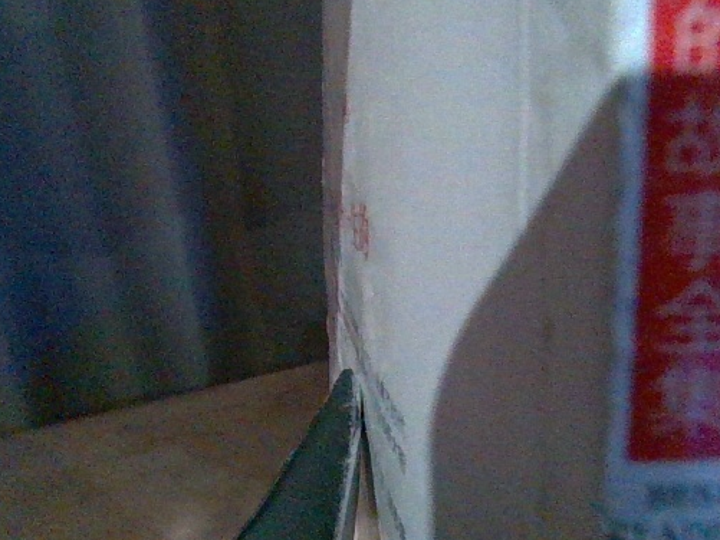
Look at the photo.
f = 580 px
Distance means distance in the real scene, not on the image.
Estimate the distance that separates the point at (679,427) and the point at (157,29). 0.386 m.
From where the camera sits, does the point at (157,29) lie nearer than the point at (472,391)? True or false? False.
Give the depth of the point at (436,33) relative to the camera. 0.065 m.
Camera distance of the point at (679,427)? 0.049 m.
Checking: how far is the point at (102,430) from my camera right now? 0.364 m.
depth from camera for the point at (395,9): 0.074 m.
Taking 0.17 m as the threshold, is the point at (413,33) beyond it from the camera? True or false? False.
